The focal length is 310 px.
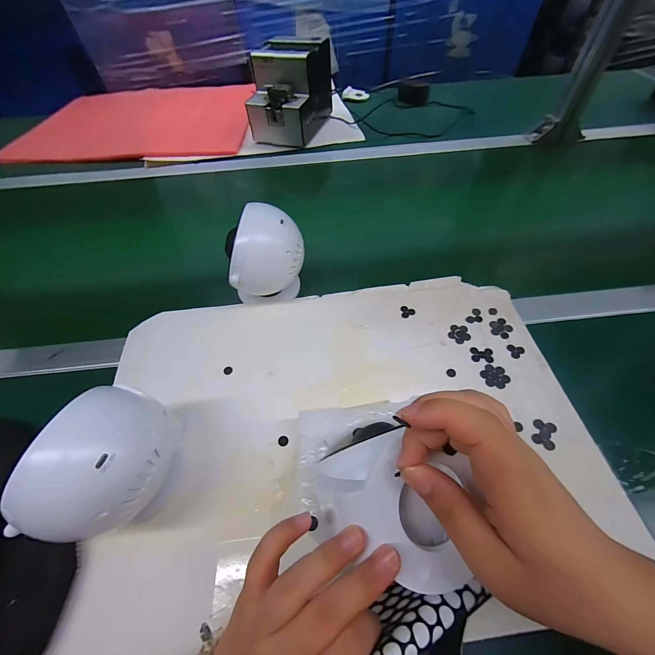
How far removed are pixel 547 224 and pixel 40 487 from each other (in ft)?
3.564

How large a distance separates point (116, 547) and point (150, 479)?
96 mm

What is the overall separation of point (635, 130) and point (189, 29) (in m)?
1.128

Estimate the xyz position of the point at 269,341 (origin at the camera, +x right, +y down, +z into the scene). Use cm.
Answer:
(-7.1, 1.7, 37.8)

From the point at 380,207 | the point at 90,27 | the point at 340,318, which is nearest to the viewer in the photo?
the point at 340,318

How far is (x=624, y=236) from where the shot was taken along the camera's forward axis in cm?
71.7

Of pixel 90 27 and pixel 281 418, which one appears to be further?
pixel 90 27

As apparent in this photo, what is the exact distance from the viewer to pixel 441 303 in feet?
1.332

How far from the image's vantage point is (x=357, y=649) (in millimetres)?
147

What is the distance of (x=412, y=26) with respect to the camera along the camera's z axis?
2.821ft

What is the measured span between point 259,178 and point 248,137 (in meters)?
0.323

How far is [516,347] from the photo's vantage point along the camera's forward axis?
1.212ft

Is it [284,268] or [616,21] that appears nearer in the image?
[284,268]

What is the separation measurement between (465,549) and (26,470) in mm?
262

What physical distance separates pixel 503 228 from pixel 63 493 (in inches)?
43.49

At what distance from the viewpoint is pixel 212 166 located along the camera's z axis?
71.5 centimetres

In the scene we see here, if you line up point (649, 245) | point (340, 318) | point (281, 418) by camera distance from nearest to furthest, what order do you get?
point (281, 418), point (340, 318), point (649, 245)

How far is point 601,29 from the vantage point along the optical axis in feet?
1.747

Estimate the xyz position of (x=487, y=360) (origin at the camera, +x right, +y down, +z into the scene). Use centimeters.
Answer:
(18.6, 3.8, 36.3)

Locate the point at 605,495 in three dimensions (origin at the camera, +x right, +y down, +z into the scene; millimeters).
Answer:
(250, 151, 280)

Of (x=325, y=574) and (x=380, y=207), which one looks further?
(x=380, y=207)

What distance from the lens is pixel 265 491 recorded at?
0.951 ft

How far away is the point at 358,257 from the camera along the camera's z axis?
1197 millimetres
